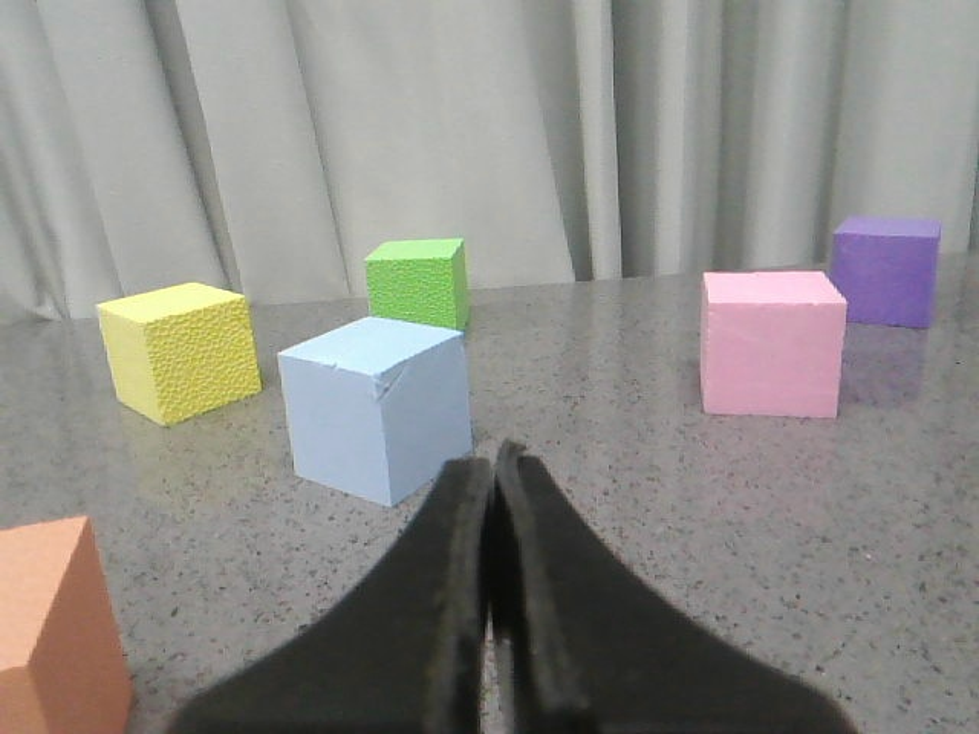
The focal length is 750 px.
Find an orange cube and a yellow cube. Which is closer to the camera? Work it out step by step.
Orange cube: at (54, 635), depth ≈ 17.1 cm
Yellow cube: at (178, 350), depth ≈ 40.9 cm
Depths: 17.1 < 40.9
Closer to the camera: orange cube
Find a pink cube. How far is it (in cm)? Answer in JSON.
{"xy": [771, 343], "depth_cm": 36.6}
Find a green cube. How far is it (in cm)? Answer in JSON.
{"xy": [416, 282], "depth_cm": 50.7}
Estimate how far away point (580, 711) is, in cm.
5.7
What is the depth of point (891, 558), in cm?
26.5
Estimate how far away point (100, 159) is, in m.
0.59
